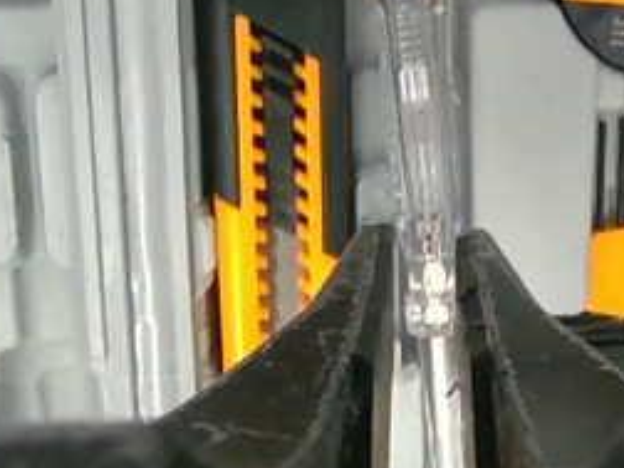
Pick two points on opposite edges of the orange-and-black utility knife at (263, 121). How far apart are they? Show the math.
True span ≈ 2.6 cm
Edges: (205, 124), (351, 117)
Apparent span = √((351 − 205)² + (124 − 117)²) = 146 px
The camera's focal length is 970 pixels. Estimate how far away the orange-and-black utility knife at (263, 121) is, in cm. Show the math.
Distance from the camera = focal length × true span ÷ apparent span = 970 × 2.6 ÷ 146 = 17.3 cm
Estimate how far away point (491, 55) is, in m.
0.18
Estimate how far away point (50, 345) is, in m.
0.19
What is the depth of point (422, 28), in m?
0.18
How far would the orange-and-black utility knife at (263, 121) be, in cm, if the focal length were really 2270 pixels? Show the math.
Distance from the camera = focal length × true span ÷ apparent span = 2270 × 2.6 ÷ 146 = 40.4 cm
